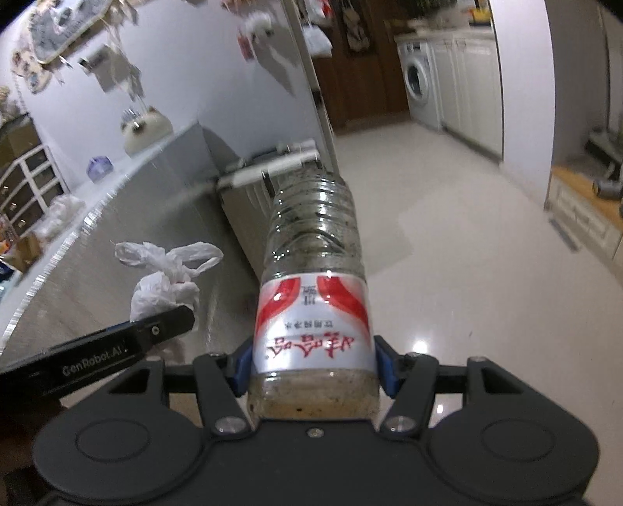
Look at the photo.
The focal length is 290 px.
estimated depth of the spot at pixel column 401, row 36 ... 1987 millimeters
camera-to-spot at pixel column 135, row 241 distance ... 438 millimeters
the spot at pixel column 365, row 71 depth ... 2467 millimeters
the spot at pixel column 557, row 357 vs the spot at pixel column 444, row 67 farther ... the spot at pixel column 444, row 67
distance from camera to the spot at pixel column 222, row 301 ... 756 millimeters
